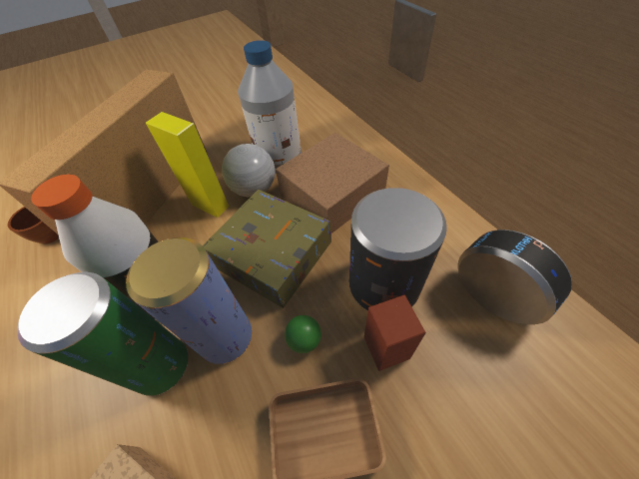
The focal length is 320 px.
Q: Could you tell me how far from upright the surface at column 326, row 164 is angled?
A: Approximately 90 degrees.
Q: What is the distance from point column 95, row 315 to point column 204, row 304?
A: Approximately 6.1 cm.
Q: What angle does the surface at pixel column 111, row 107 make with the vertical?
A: Approximately 90 degrees.
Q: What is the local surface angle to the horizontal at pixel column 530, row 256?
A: Approximately 3 degrees.
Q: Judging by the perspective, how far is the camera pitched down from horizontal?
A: Approximately 54 degrees.
